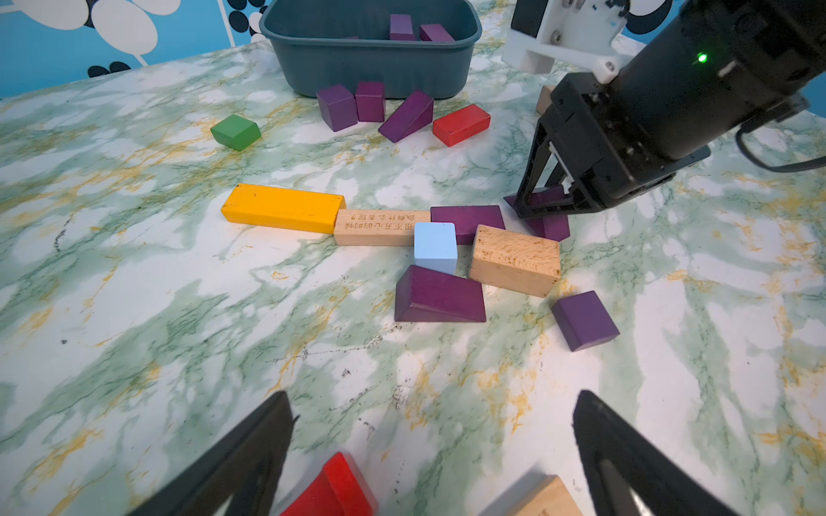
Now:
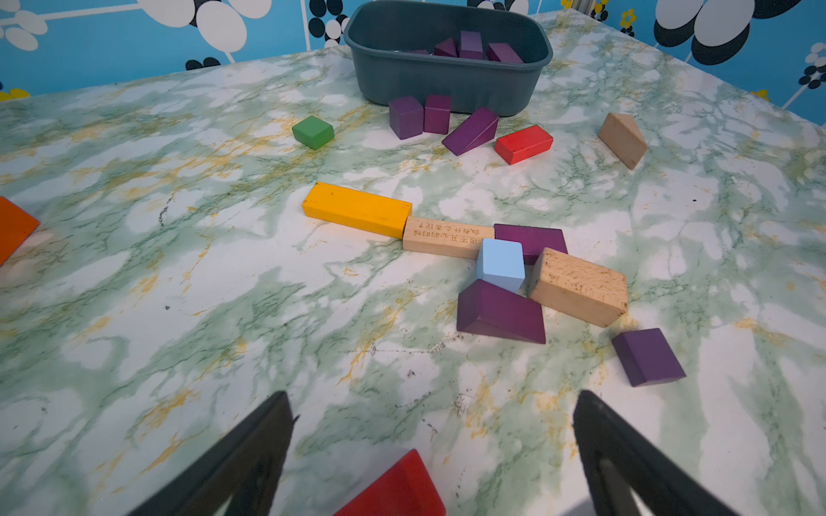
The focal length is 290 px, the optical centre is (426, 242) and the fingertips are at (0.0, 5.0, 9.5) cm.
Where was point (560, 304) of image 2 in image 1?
[499, 280]
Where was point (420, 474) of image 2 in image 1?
[344, 476]
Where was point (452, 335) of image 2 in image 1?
[390, 326]
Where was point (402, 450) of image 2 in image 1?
[336, 454]
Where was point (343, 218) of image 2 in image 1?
[269, 219]
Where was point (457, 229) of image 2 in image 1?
[392, 217]
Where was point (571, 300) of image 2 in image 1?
[507, 275]
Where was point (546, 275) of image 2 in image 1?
[479, 252]
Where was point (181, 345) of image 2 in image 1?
[81, 381]
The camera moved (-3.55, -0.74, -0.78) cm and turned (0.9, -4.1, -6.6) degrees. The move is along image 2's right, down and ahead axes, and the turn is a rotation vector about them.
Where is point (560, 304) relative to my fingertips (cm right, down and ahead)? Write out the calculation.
In image 1: (499, 280)
Lens distortion: small
With the camera's turn undone = (499, 280) rotated by (-0.9, 4.1, 6.6) degrees = (516, 295)
Parallax in x = 516 - 560 = -44 px
Pixels from centre = 516 - 426 = 90 px
Depth = (focal length · move right - pixels from centre · move ahead) / parallax = (290 · (-3.55) - 90 · (-0.78)) / (-44) = (-1029.5 - (-70.2)) / (-44) = -959.3 / (-44) = 21.8 cm
Right of the camera ≈ 10.1 cm
Down from the camera ≈ 4.4 cm
Offset = (right, down, depth) - fingertips = (10.1, 4.4, 21.8) - (0.0, 5.0, 9.5) = (10.1, -0.6, 12.3) cm
Is that point where the fingertips would close? no
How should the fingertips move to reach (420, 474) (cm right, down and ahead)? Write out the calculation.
In image 1: (344, 476)
Lens distortion: small
With the camera's turn undone = (344, 476) rotated by (-0.9, 4.1, 6.6) degrees = (339, 469)
Parallax in x = 339 - 420 = -81 px
Pixels from centre = 339 - 426 = -87 px
Depth = (focal length · move right - pixels from centre · move ahead) / parallax = (290 · (-3.55) - (-87) · (-0.78)) / (-81) = (-1029.5 - 67.86) / (-81) = -1097.36 / (-81) = 13.5 cm
Right of the camera ≈ -0.3 cm
Down from the camera ≈ 10.2 cm
Offset = (right, down, depth) - fingertips = (-0.3, 10.2, 13.5) - (0.0, 5.0, 9.5) = (-0.3, 5.2, 4.0) cm
Is that point where the fingertips would close? no
